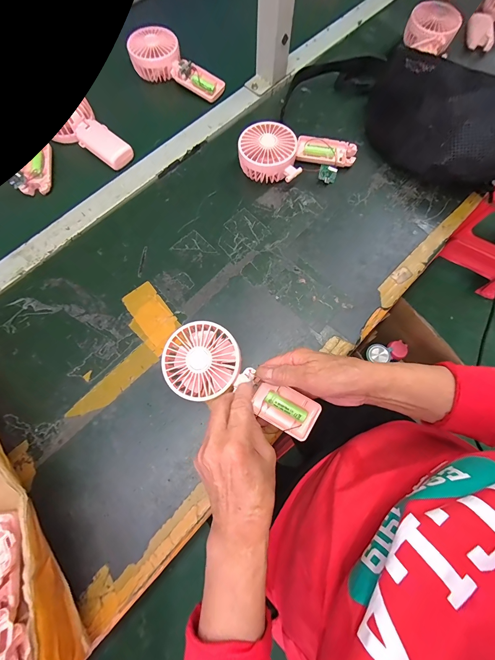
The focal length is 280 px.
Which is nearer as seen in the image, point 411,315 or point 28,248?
point 28,248

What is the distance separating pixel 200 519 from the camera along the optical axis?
0.305m

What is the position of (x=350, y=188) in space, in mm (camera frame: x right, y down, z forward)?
(161, -223, 442)

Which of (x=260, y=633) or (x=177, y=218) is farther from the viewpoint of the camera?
(x=177, y=218)

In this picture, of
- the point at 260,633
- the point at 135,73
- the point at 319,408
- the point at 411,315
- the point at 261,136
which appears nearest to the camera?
the point at 260,633

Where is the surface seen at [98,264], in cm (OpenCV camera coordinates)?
(-21.3, -9.4, 40.2)

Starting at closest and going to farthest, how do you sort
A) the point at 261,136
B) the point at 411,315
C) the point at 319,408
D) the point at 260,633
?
1. the point at 260,633
2. the point at 319,408
3. the point at 261,136
4. the point at 411,315

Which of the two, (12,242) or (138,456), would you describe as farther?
(12,242)

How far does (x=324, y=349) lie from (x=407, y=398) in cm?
11.0

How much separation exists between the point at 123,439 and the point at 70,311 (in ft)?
0.608

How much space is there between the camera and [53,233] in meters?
0.405

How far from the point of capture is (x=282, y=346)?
14.35 inches

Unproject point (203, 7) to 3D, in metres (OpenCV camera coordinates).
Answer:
(-0.090, -0.666, 0.580)

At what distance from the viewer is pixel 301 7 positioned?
0.837 metres

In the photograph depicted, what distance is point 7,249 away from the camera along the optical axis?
0.419 m

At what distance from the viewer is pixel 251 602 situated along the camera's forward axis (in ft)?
0.724

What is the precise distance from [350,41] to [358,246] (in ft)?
1.481

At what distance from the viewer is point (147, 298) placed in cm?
38.6

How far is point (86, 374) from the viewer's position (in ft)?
1.162

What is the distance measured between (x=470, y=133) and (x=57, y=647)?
2.312 ft

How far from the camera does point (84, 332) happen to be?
372mm

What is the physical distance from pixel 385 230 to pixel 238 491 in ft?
1.311

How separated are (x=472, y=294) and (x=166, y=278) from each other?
130.2 centimetres
